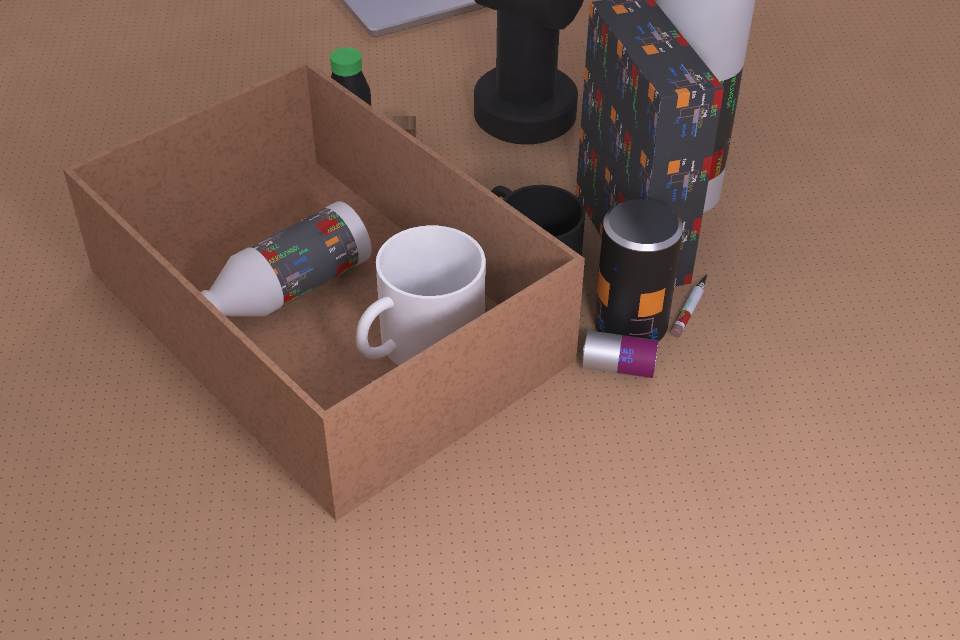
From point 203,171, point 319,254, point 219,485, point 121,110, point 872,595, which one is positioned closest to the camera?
point 872,595

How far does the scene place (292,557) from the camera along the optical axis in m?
0.946

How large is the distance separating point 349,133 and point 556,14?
231mm

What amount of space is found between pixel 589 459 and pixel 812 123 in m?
0.536

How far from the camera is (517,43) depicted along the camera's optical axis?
1.257 meters

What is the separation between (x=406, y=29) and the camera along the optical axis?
147.7cm

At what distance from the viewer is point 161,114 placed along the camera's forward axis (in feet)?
4.437

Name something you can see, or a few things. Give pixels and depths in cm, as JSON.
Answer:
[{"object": "battery", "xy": [620, 354], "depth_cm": 106.1}, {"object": "mug", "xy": [423, 274], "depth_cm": 111.5}]

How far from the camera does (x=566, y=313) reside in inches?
40.84

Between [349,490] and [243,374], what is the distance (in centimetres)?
12.3

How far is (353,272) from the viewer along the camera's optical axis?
3.837 feet

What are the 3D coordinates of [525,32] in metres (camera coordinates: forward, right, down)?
(1.245, 0.045, -0.285)

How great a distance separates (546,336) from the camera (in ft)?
3.397

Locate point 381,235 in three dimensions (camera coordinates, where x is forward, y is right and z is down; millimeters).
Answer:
(1207, -95, -81)

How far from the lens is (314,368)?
1082 millimetres

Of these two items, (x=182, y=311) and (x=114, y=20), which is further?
(x=114, y=20)

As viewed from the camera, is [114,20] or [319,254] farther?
[114,20]

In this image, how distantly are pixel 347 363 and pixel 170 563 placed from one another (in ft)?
0.775
